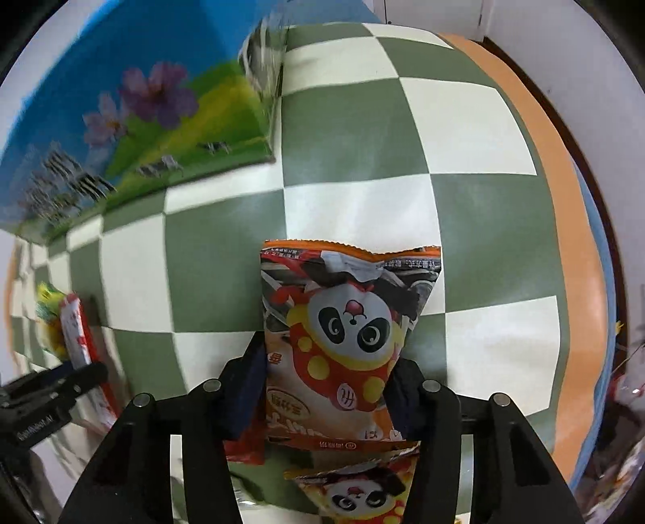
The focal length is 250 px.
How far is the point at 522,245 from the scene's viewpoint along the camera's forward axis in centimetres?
9.6

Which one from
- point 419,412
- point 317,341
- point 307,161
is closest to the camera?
point 419,412

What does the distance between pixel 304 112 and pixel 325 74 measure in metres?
0.037

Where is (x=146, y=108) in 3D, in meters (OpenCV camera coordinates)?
(-0.077, -0.073, 0.071)

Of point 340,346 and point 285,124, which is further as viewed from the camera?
point 285,124

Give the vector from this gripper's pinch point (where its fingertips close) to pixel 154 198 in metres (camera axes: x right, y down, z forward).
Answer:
(-0.108, -0.085, 0.000)

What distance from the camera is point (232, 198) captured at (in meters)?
0.119

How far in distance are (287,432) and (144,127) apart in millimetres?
157

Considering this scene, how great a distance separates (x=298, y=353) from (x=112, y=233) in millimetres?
157

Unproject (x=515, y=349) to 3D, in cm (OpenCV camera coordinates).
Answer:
(9.8, 3.8, 9.3)

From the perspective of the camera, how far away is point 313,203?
0.369 feet

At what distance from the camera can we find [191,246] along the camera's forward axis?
12.0 centimetres

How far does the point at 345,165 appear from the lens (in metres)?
0.112

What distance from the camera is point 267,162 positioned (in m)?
0.118

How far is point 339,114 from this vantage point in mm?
113

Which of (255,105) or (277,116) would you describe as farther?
(277,116)

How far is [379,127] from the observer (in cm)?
11.1

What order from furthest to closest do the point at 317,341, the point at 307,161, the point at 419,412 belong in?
1. the point at 307,161
2. the point at 317,341
3. the point at 419,412

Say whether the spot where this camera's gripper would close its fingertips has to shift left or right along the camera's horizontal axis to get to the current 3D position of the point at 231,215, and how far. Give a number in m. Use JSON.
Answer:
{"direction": "left", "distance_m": 0.046}

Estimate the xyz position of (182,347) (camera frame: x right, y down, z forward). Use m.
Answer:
(-0.074, 0.039, 0.115)

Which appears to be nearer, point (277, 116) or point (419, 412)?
point (419, 412)

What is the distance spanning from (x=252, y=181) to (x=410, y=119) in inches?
3.60

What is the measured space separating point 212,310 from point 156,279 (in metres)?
0.043

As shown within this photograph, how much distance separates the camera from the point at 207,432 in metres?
0.053

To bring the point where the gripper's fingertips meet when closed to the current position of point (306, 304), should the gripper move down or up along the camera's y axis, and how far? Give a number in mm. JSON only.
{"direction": "up", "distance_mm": 26}

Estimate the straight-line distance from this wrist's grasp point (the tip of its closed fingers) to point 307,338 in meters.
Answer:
0.043
